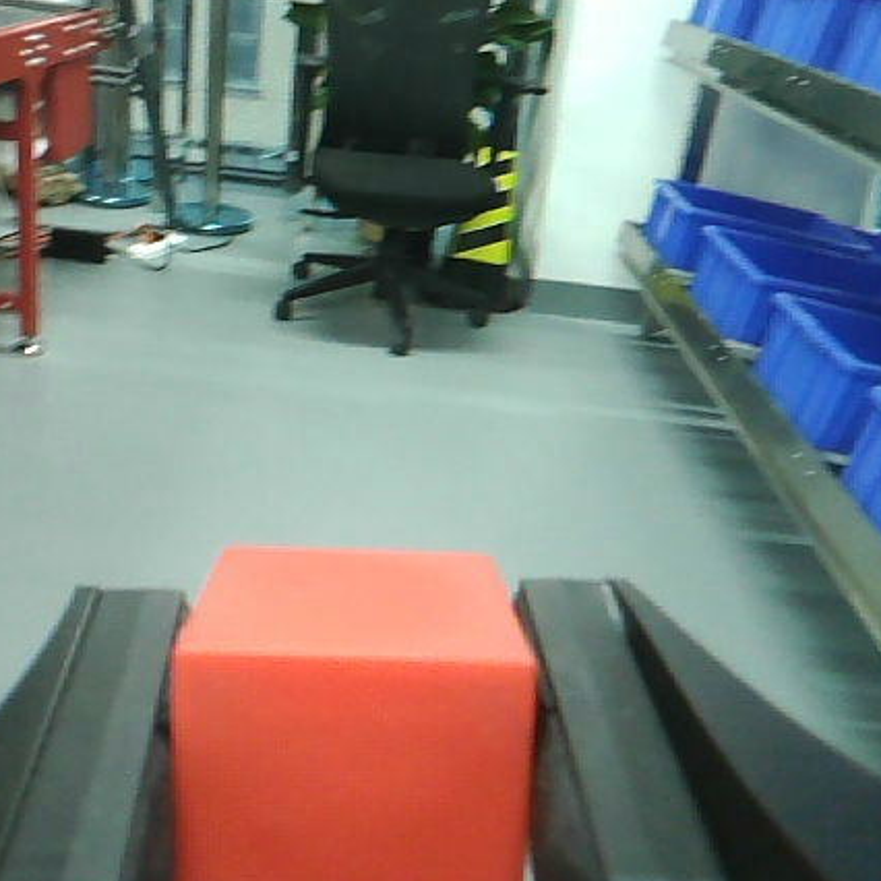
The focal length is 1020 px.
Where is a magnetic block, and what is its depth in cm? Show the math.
Location: (354, 687)
Opposite edges: (172, 725), (532, 725)
Span in the image = 532 − 172 = 360 px
Actual span ≈ 3.3 cm
Depth = focal length × actual span ÷ span in the image = 1020 × 3.3 ÷ 360 = 9.3 cm
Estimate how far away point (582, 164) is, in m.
2.97
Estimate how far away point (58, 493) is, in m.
1.97
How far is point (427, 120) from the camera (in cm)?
297.4
